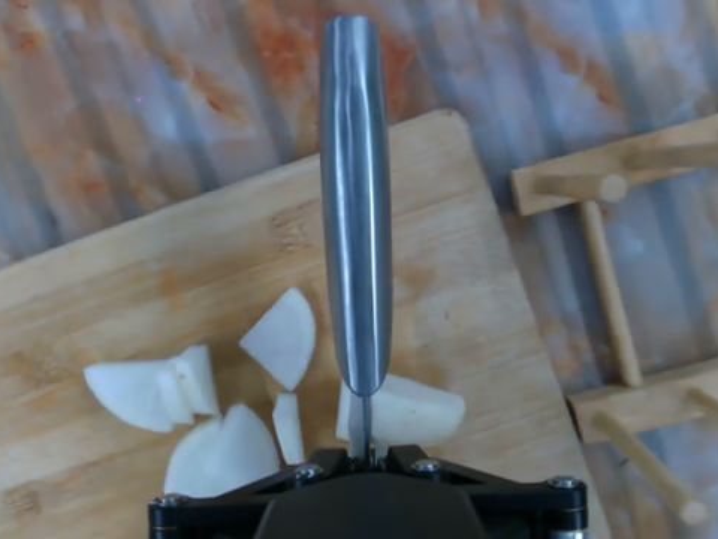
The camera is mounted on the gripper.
- From this vantage point, how far off is the spot at x=649, y=134?
- 30.7 cm
- which is deeper the spot at x=690, y=494 or the spot at x=588, y=95
- the spot at x=588, y=95
- please estimate depth for the spot at x=48, y=412
- 32.2 cm
- From this vantage point, how far off is the spot at x=546, y=201?
- 30.4 cm
- Would you say the spot at x=168, y=24 lies more than 20 cm from where the camera is?
- yes
